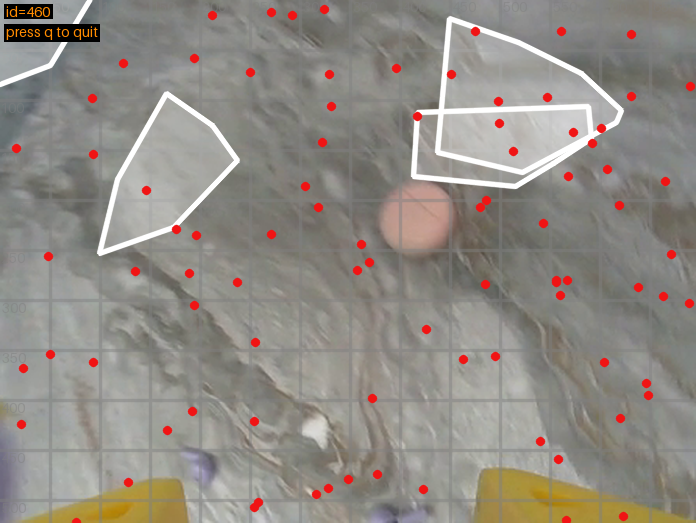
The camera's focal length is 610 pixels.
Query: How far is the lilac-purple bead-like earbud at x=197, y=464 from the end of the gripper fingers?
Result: 333 mm.
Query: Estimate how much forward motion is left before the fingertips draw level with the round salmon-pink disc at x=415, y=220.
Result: 295 mm.
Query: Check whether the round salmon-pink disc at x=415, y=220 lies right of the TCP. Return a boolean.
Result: True
